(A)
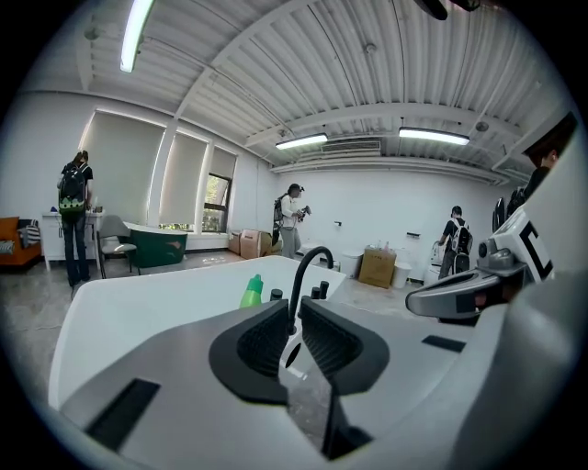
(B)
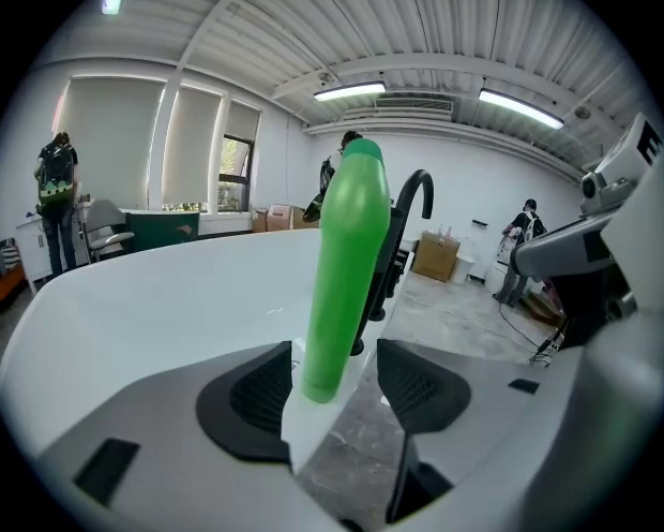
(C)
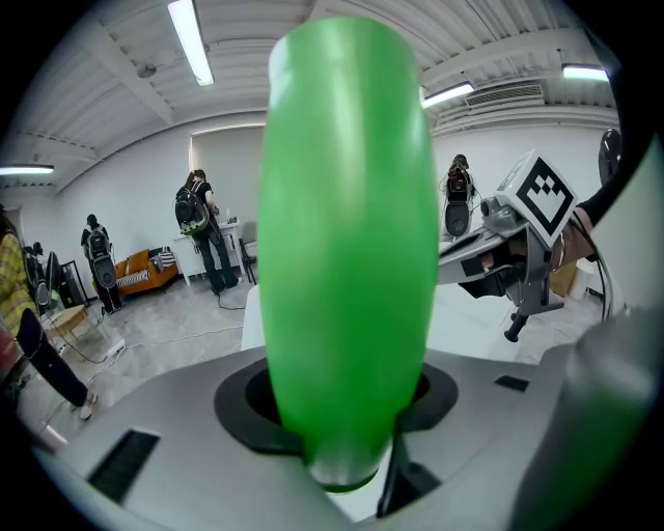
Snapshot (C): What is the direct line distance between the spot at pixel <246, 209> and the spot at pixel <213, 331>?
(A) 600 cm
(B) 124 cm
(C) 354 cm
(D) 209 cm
(D)
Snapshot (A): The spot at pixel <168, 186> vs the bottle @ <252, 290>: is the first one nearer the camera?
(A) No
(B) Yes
(A)
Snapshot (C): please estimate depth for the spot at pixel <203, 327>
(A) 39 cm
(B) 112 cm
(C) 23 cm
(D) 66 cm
(B)
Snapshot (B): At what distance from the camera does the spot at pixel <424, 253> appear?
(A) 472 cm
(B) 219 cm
(B)
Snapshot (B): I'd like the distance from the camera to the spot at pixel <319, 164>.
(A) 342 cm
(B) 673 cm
(A)
